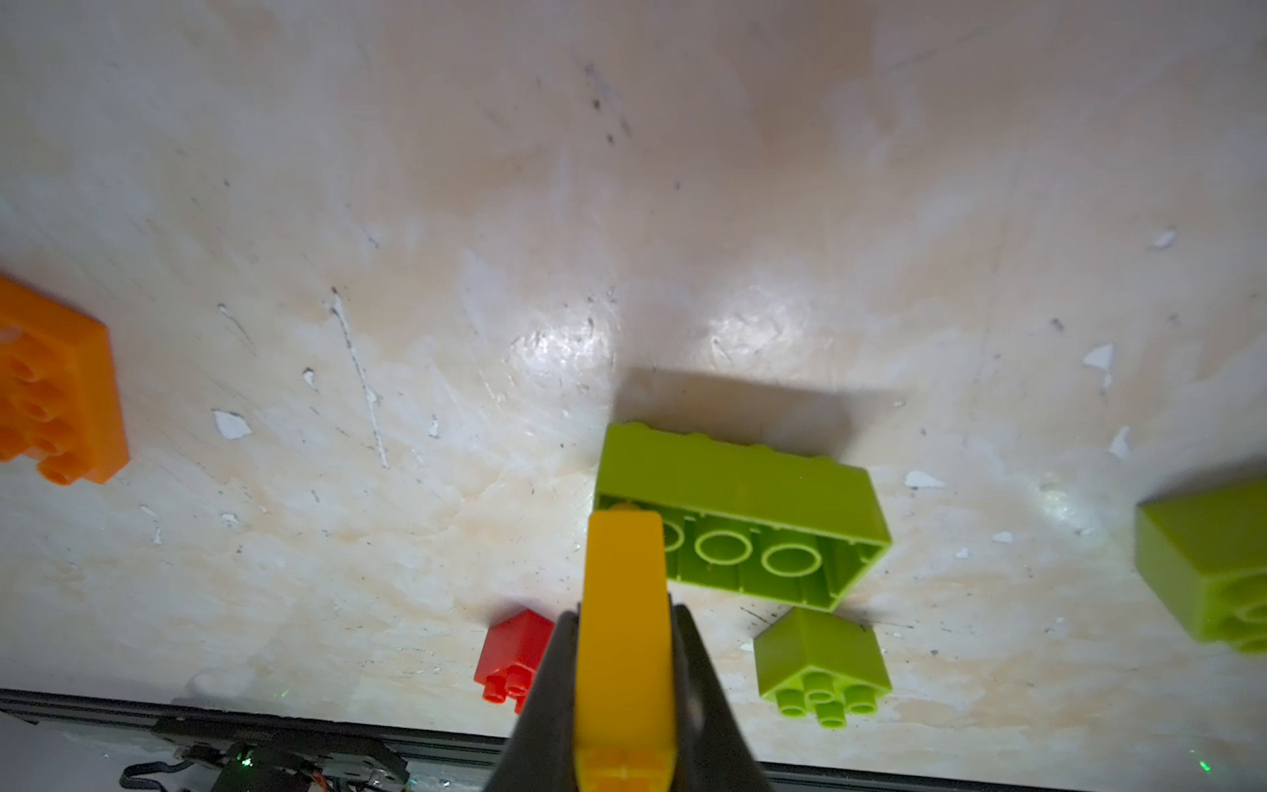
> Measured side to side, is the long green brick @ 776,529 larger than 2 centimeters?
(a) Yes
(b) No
(a)
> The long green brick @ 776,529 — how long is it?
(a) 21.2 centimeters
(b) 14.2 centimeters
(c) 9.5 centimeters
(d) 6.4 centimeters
(d)
